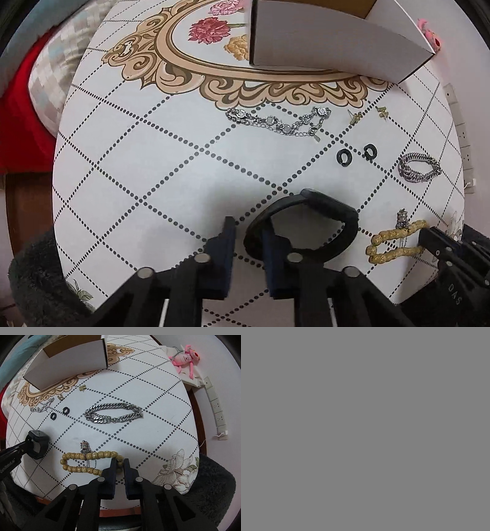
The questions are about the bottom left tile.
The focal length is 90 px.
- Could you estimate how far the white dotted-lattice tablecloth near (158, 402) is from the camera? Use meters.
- Around 0.14m
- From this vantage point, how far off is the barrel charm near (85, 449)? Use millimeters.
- Around 129mm
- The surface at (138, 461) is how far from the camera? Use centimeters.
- Around 13cm
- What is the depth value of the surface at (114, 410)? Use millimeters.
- Around 135mm
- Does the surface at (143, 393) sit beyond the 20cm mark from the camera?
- Nope
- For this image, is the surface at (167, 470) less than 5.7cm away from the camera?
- Nope
